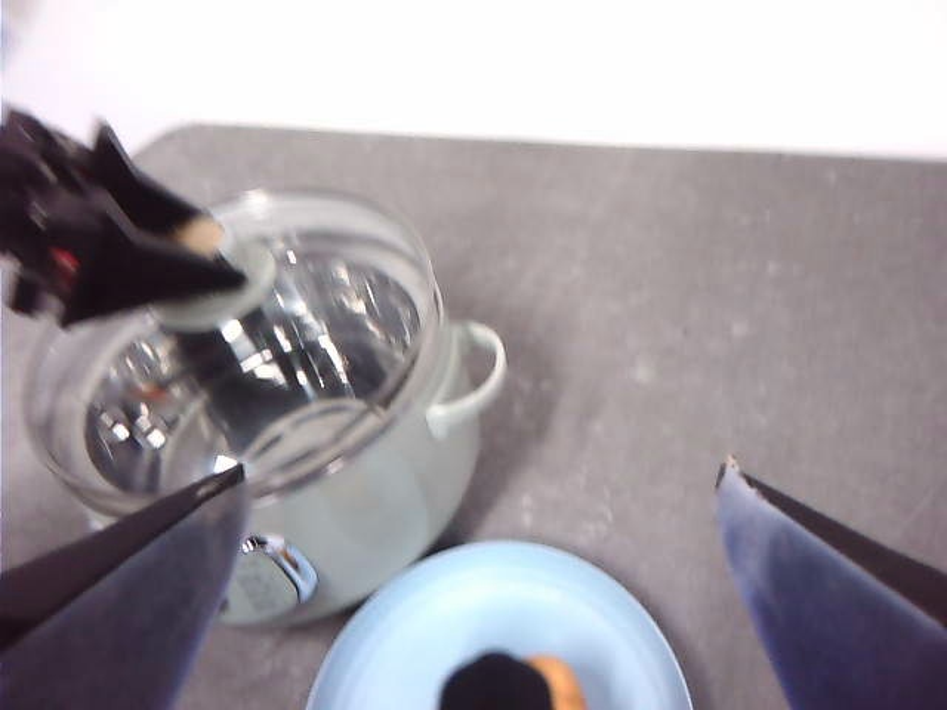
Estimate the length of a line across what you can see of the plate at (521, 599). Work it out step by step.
Actual size ≈ 17.3 cm
Edges: (346, 625), (656, 625)
Size in the image = 656 - 346 = 310 px
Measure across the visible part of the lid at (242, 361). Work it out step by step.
Actual size ≈ 23.6 cm
Edges: (72, 489), (412, 235)
Size in the image = √((412 - 72)² + (489 - 235)²) = 424 px
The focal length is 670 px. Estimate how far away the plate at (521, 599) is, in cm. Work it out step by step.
Depth = focal length · actual size / size in the image = 670 · 17.3 / 310 = 37.4 cm
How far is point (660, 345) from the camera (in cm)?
53.6
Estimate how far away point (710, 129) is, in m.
0.711
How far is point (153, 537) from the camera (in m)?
0.095
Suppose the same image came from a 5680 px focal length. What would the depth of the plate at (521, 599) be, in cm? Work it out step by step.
Depth = focal length · actual size / size in the image = 5680 · 17.3 / 310 = 317.0 cm
